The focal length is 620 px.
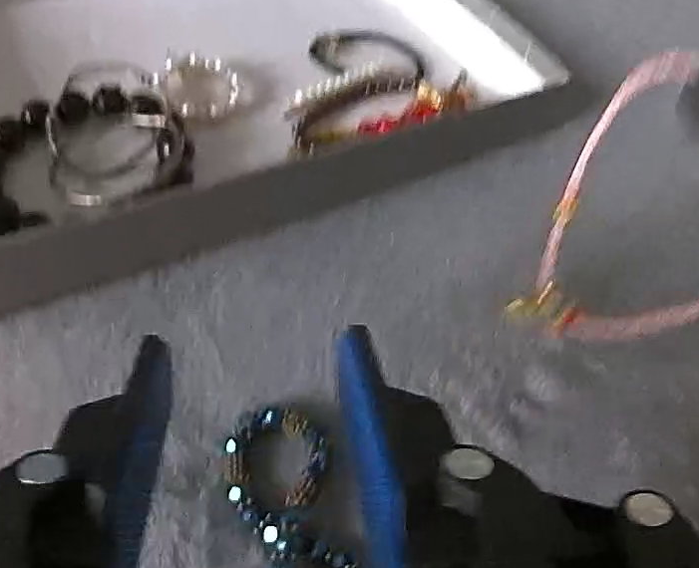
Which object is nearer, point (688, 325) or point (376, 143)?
point (376, 143)

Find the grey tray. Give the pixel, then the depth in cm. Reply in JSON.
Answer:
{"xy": [159, 251], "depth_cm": 18.8}

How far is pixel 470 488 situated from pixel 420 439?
0.048 feet

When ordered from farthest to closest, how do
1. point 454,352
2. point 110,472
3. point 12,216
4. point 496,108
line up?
point 496,108
point 454,352
point 12,216
point 110,472

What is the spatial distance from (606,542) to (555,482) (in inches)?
4.61

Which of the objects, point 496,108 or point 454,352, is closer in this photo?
point 454,352

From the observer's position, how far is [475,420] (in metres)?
0.19

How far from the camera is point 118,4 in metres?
0.28

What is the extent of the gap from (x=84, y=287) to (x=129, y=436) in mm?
107

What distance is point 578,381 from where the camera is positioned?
212mm

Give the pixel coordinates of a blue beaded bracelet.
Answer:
[293, 538]

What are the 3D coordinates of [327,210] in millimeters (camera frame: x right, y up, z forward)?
(-8, 27, 229)

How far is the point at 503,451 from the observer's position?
18.9 cm

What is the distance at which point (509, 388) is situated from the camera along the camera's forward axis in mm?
204

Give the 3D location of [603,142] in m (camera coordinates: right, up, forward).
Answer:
(0.142, 0.073, 0.313)

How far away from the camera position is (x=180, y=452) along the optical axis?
16.3 cm

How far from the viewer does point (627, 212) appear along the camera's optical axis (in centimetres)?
28.0

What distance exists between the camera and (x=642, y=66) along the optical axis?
390mm

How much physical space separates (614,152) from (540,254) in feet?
0.35
